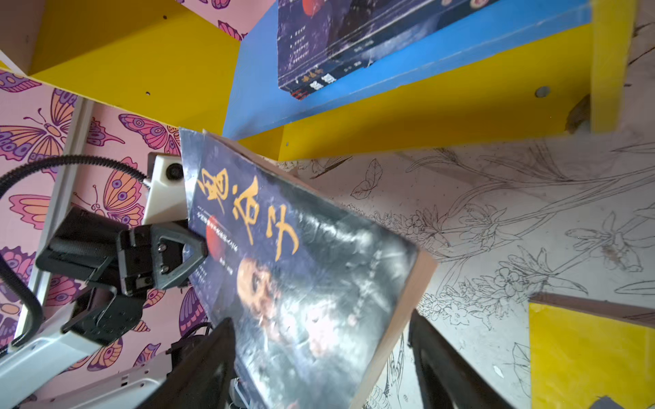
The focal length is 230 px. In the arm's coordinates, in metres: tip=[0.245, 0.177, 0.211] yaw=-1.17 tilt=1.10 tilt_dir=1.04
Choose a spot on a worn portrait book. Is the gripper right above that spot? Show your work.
Worn portrait book: pixel (317, 282)
Where the gripper would land: (344, 326)
Offset right in the picture ≈ -0.013 m
Offset up in the picture ≈ 0.018 m
Picture right, in the arm's axes = (cos(yaw), sin(yaw)) = (cos(-1.17), sin(-1.17)) = (0.390, -0.921)
Picture up, in the arm's axes = (-sin(yaw), cos(yaw)) = (0.921, 0.390)
Move = offset right × picture right + offset up × picture up = -0.013 × (0.390, -0.921) + 0.018 × (0.921, 0.390) = (0.012, 0.019) m
Goal = tip + move = (0.245, 0.177) + (0.012, 0.019) = (0.257, 0.196) m
Distance to move = √(0.012² + 0.019²) = 0.022 m
Lined up (within 0.02 m)? 0.022 ≥ 0.02, so no
